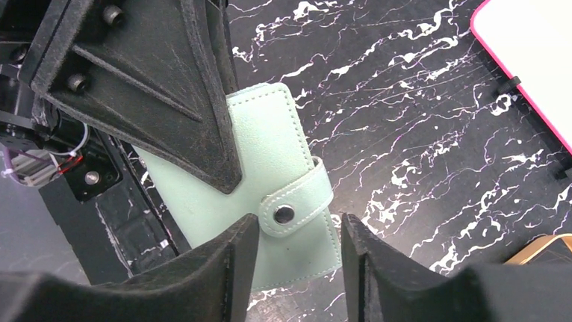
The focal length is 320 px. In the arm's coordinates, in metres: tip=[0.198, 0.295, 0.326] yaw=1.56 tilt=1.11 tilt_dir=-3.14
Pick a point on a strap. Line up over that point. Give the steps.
Strap: pixel (289, 208)
Going straight down, the gripper lands at: (299, 223)
Offset right in the picture ≈ -0.004 m
Offset up in the picture ≈ 0.007 m
Picture right, in the arm's axes = (cos(yaw), sin(yaw)) = (cos(1.56), sin(1.56)) = (0.011, 1.000)
Picture up, in the arm's axes = (-sin(yaw), cos(yaw)) = (-1.000, 0.011)
Move = offset right × picture right + offset up × picture up = -0.004 × (0.011, 1.000) + 0.007 × (-1.000, 0.011) = (-0.007, -0.004) m
Target = tip + move = (0.198, 0.295) + (-0.007, -0.004) = (0.191, 0.291) m
Length of the move = √((-0.007)² + (-0.004)²) = 0.008 m
Lined up before moving (within 0.02 m)? 0.008 < 0.02, so yes
